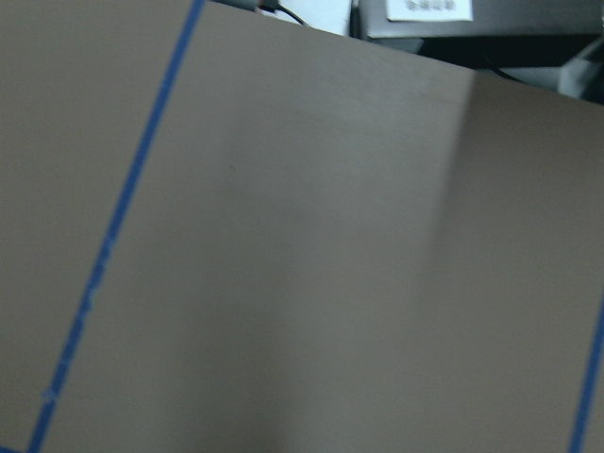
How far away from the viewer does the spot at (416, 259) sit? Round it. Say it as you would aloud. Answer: thirty-five centimetres
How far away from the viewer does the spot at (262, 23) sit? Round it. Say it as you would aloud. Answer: thirty-seven centimetres
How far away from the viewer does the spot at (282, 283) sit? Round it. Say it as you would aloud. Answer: thirty-five centimetres
